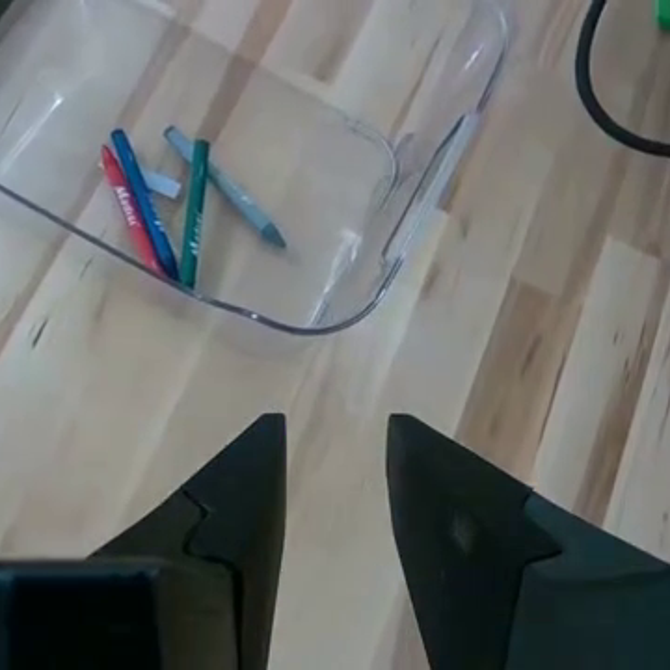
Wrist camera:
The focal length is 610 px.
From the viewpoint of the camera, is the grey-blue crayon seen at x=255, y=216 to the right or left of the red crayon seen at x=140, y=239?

Right

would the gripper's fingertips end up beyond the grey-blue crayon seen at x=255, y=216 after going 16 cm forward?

No

